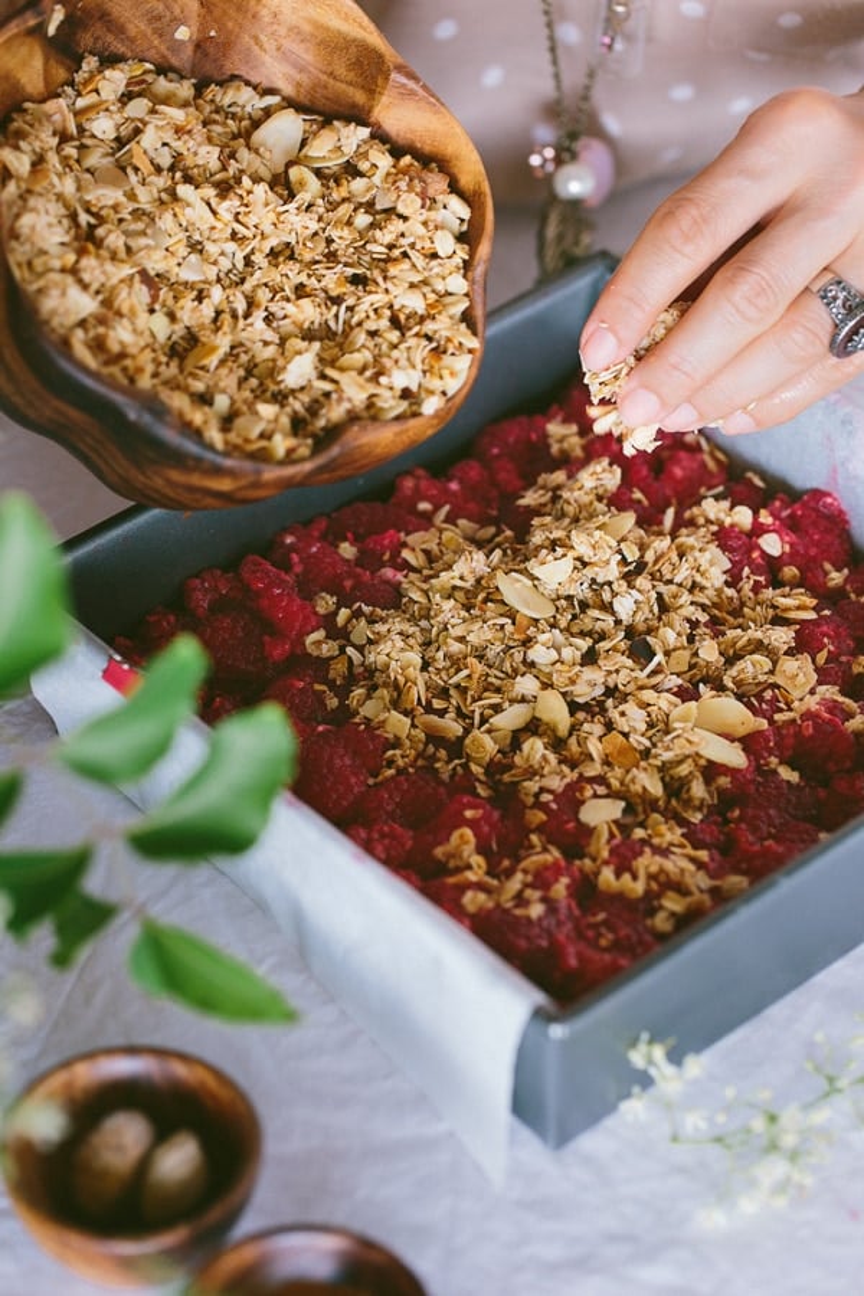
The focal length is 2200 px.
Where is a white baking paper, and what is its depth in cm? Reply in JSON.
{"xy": [357, 936], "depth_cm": 59.6}
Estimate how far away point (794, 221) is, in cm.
67.7
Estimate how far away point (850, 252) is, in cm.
68.7
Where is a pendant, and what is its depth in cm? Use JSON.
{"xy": [573, 205], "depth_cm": 90.2}
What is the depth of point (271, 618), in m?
0.702
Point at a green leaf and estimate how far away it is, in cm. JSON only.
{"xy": [203, 977], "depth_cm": 50.9}
